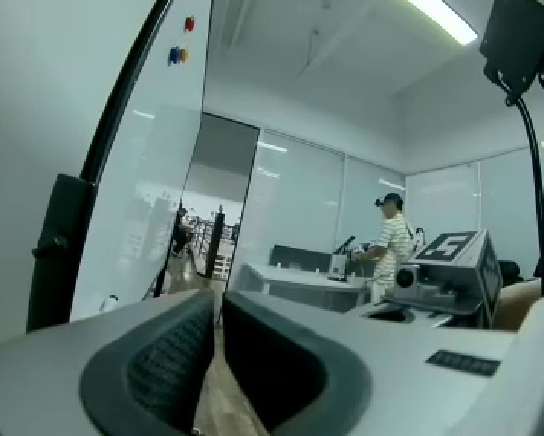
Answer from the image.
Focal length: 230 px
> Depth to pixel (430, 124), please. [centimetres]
291.7 centimetres
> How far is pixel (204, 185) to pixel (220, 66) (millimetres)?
2057 millimetres
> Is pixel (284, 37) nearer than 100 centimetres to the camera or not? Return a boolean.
false
